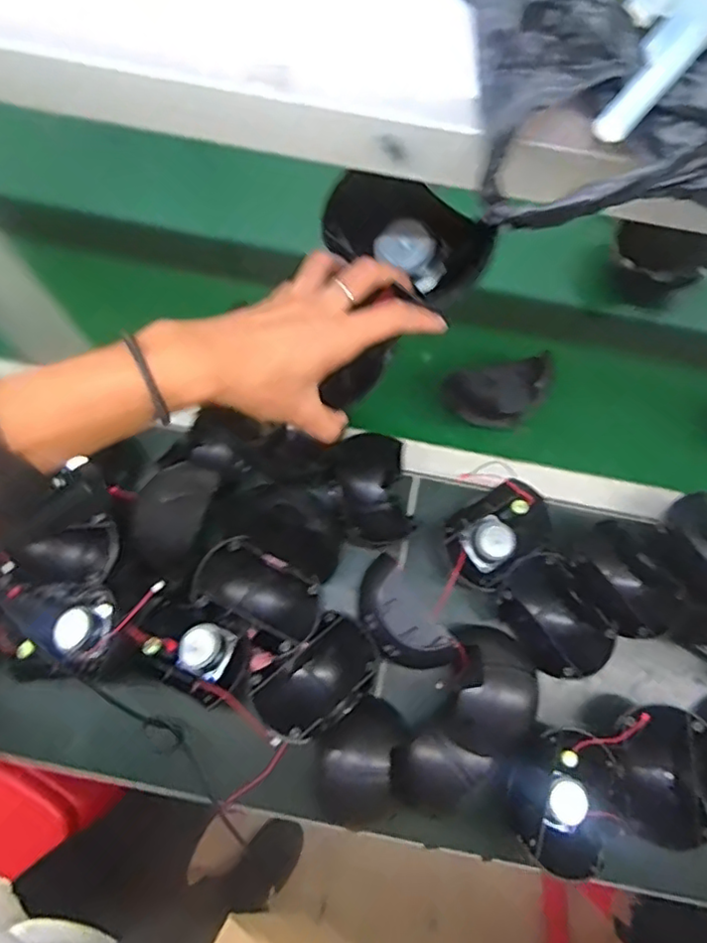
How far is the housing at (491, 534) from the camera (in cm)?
70.2
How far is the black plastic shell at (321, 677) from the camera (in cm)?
65.0
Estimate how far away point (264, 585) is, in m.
0.620
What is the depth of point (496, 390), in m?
0.700
